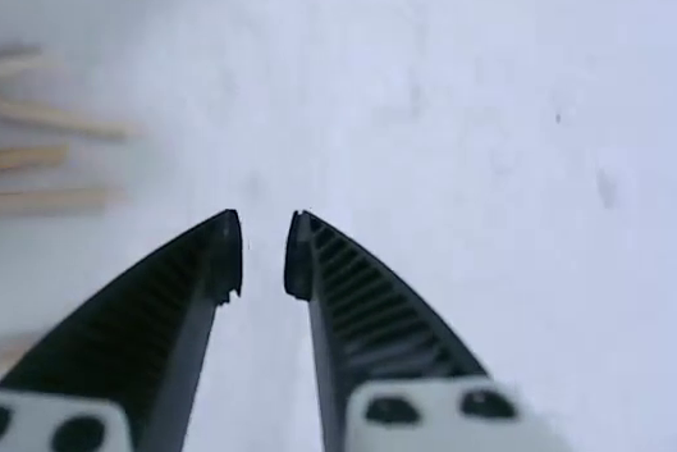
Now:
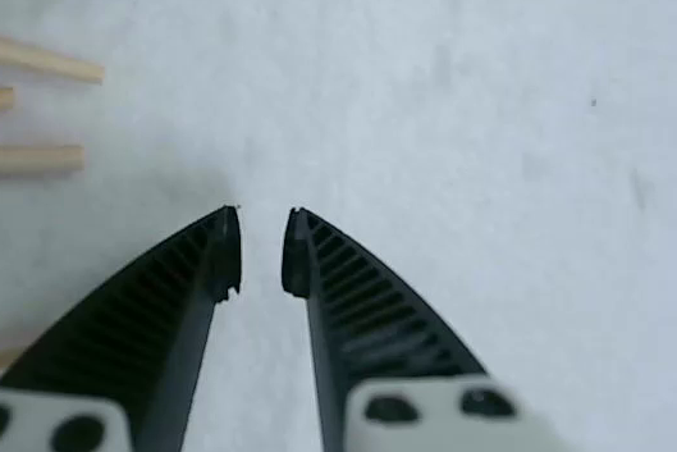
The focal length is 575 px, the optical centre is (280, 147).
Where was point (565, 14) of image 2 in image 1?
[528, 52]
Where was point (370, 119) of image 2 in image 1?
[354, 154]
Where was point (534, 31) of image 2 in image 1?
[500, 68]
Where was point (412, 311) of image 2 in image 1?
on the gripper
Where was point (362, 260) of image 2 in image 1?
on the gripper
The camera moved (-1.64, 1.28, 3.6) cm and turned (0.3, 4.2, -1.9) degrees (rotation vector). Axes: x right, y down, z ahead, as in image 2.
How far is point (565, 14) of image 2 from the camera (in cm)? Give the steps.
Same point in image 1: (528, 52)
Lens distortion: small
Without the rotation = (528, 52) rotated by (-0.3, -4.2, 1.9) degrees = (482, 65)
Disparity in x = 482 - 565 = -83 px
Pixels from centre = 482 - 280 = 202 px
Depth = (focal length * move right - pixels from centre * move ahead) / disparity = (575 * (-1.64) - 202 * 3.6) / (-83) = (-943 - 727.2) / (-83) = -1670.2 / (-83) = 20.1 cm
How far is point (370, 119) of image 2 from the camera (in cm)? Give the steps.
Same point in image 1: (354, 154)
Lens distortion: small
Without the rotation = (354, 154) rotated by (-0.3, -4.2, 1.9) degrees = (311, 159)
Disparity in x = 311 - 370 = -59 px
Pixels from centre = 311 - 280 = 31 px
Depth = (focal length * move right - pixels from centre * move ahead) / disparity = (575 * (-1.64) - 31 * 3.6) / (-59) = (-943 - 111.6) / (-59) = -1054.6 / (-59) = 17.9 cm
